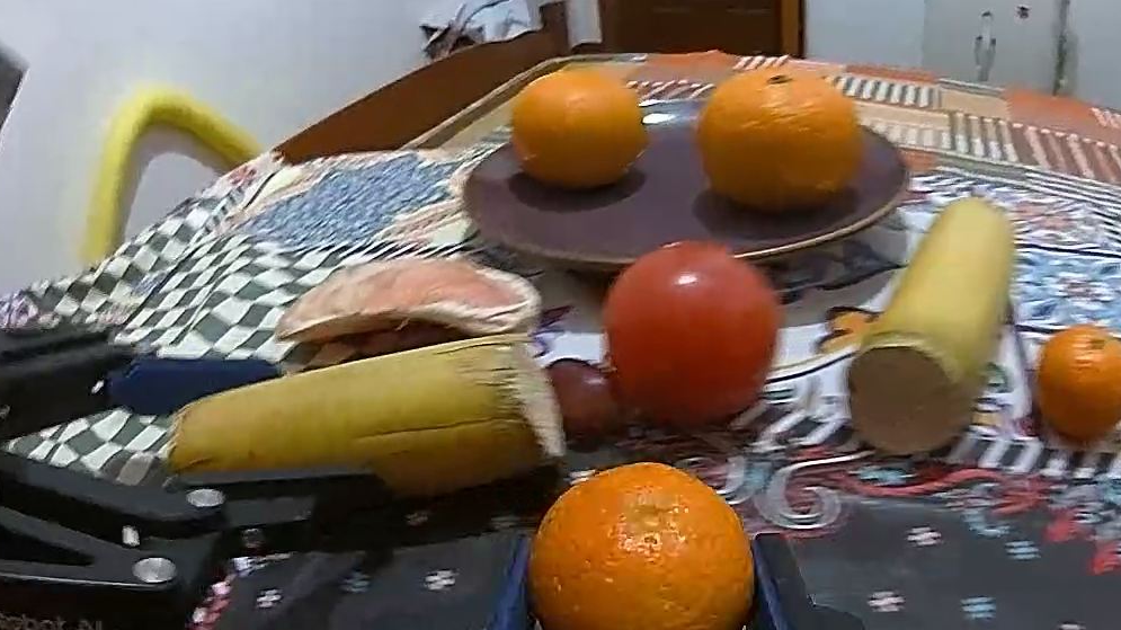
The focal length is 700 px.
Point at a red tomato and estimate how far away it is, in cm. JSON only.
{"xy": [687, 317], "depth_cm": 17.0}
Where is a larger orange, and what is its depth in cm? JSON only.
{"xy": [638, 561], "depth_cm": 9.9}
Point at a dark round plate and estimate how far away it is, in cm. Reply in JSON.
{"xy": [663, 200], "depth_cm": 30.0}
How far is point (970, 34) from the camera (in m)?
1.433
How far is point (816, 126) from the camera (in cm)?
24.4
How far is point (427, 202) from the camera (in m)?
0.354
